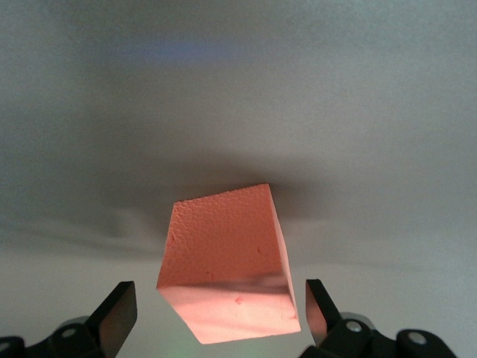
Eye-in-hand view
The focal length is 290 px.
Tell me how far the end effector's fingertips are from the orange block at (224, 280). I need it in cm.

3.7 centimetres

